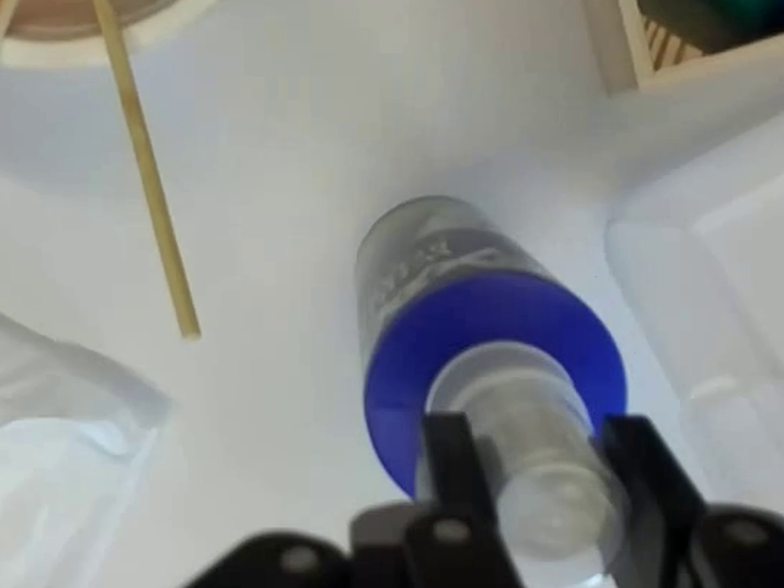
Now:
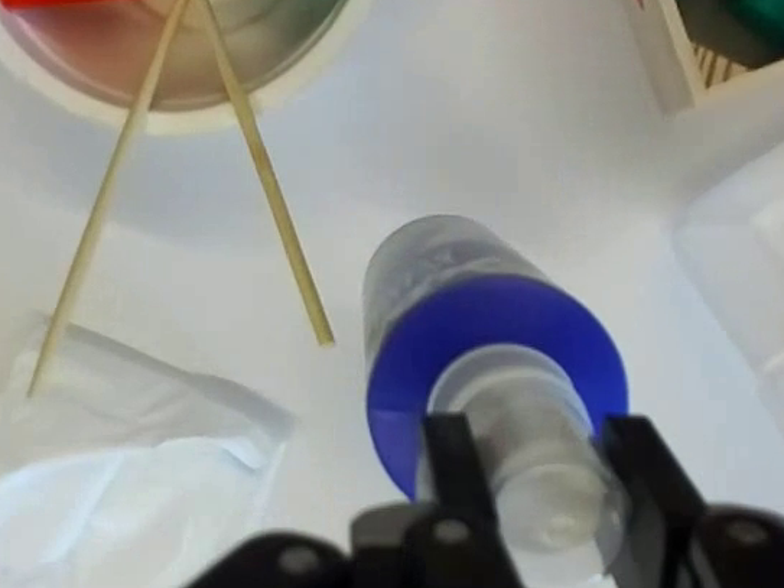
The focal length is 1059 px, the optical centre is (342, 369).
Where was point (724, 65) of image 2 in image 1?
[676, 45]
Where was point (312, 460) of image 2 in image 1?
[179, 449]
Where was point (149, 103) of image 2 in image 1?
[6, 27]
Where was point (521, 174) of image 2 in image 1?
[442, 148]
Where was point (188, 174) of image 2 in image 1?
[61, 113]
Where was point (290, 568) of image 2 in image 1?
on the gripper
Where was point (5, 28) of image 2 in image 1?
out of view
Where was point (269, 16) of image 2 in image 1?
out of view
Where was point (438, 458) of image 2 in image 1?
on the gripper
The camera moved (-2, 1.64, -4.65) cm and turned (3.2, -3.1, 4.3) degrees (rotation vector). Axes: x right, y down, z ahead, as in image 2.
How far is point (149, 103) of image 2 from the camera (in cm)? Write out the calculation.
Match in image 1: (6, 27)
Lens distortion: small
Corrected for the turn = (6, 27) rotated by (-3.2, 3.1, -4.3) degrees = (51, 119)
Shift in x = 51 - 149 = -98 px
Pixels from centre = 51 - 342 = -291 px
Depth = (focal length * move right - pixels from centre * move ahead) / shift = (1059 * (-2) - (-291) * (-4.65)) / (-98) = (-2118 - 1353.15) / (-98) = -3471.15 / (-98) = 35.4 cm
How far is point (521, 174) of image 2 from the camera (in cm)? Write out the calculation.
Match in image 1: (442, 148)
Lens distortion: small
Corrected for the turn = (442, 148) rotated by (-3.2, 3.1, -4.3) degrees = (484, 199)
Shift in x = 484 - 521 = -37 px
Pixels from centre = 484 - 342 = 142 px
Depth = (focal length * move right - pixels from centre * move ahead) / shift = (1059 * (-2) - 142 * (-4.65)) / (-37) = (-2118 - (-660.3)) / (-37) = -1457.7 / (-37) = 39.4 cm
